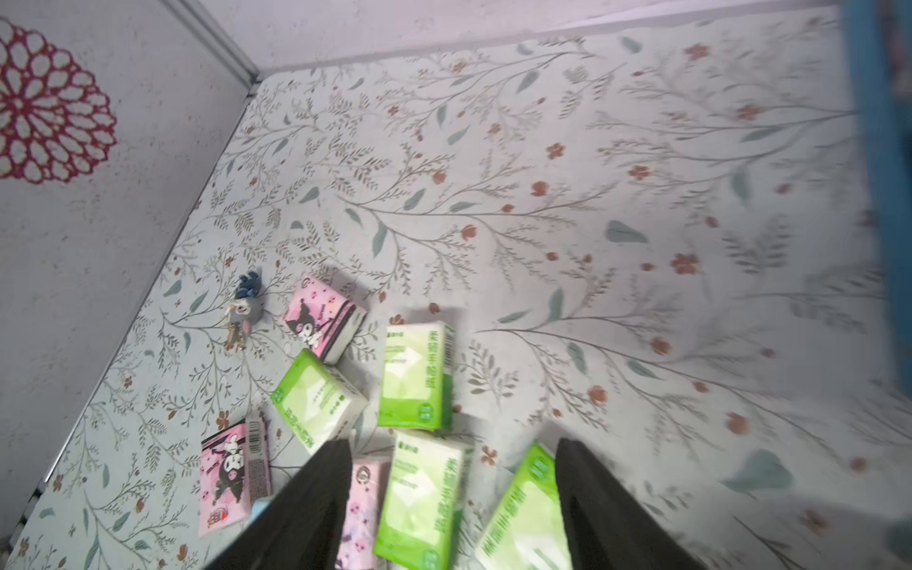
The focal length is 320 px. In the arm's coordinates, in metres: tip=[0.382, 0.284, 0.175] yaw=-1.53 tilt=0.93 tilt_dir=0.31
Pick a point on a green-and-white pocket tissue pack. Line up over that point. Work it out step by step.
Green-and-white pocket tissue pack: at (429, 471)
Going straight down, the gripper lands at: (525, 446)
Offset right in the picture ≈ -0.062 m
Offset up in the picture ≈ -0.014 m
Picture right, in the arm's axes = (cos(yaw), sin(yaw)) = (cos(-1.53), sin(-1.53)) = (0.041, -0.999)
Picture up, in the arm's axes = (-sin(yaw), cos(yaw)) = (0.999, 0.041)
Move = offset right × picture right + offset up × picture up = -0.062 × (0.041, -0.999) + (-0.014) × (0.999, 0.041) = (-0.017, 0.061) m
Goal = tip + move = (0.382, 0.284) + (-0.017, 0.061) = (0.365, 0.345) m
Length of the move = √((-0.017)² + 0.061²) = 0.063 m
Already lined up (within 0.02 m)? 0.063 ≥ 0.02, so no
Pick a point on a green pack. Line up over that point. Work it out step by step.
Green pack: at (416, 393)
Going straight down, the gripper lands at: (525, 446)
Offset right in the picture ≈ -0.074 m
Offset up in the picture ≈ 0.033 m
Picture right, in the arm's axes = (cos(yaw), sin(yaw)) = (cos(-1.53), sin(-1.53)) = (0.041, -0.999)
Picture up, in the arm's axes = (-sin(yaw), cos(yaw)) = (0.999, 0.041)
Move = offset right × picture right + offset up × picture up = -0.074 × (0.041, -0.999) + 0.033 × (0.999, 0.041) = (0.030, 0.075) m
Goal = tip + move = (0.382, 0.284) + (0.030, 0.075) = (0.412, 0.359) m
Length of the move = √(0.030² + 0.075²) = 0.081 m
Already lined up (within 0.02 m)? 0.081 ≥ 0.02, so no
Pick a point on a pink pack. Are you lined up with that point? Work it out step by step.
Pink pack: at (235, 458)
Going straight down, the gripper lands at: (525, 446)
Offset right in the picture ≈ -0.242 m
Offset up in the picture ≈ -0.012 m
Picture right, in the arm's axes = (cos(yaw), sin(yaw)) = (cos(-1.53), sin(-1.53)) = (0.041, -0.999)
Picture up, in the arm's axes = (-sin(yaw), cos(yaw)) = (0.999, 0.041)
Move = offset right × picture right + offset up × picture up = -0.242 × (0.041, -0.999) + (-0.012) × (0.999, 0.041) = (-0.022, 0.241) m
Goal = tip + move = (0.382, 0.284) + (-0.022, 0.241) = (0.360, 0.525) m
Length of the move = √((-0.022)² + 0.241²) = 0.242 m
Lined up (within 0.02 m)? 0.242 ≥ 0.02, so no
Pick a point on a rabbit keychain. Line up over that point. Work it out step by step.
Rabbit keychain: at (245, 309)
Going straight down, the gripper lands at: (525, 446)
Offset right in the picture ≈ -0.279 m
Offset up in the picture ≈ 0.116 m
Picture right, in the arm's axes = (cos(yaw), sin(yaw)) = (cos(-1.53), sin(-1.53)) = (0.041, -0.999)
Picture up, in the arm's axes = (-sin(yaw), cos(yaw)) = (0.999, 0.041)
Move = offset right × picture right + offset up × picture up = -0.279 × (0.041, -0.999) + 0.116 × (0.999, 0.041) = (0.104, 0.283) m
Goal = tip + move = (0.382, 0.284) + (0.104, 0.283) = (0.486, 0.567) m
Length of the move = √(0.104² + 0.283²) = 0.302 m
Already lined up (within 0.02 m)? 0.302 ≥ 0.02, so no
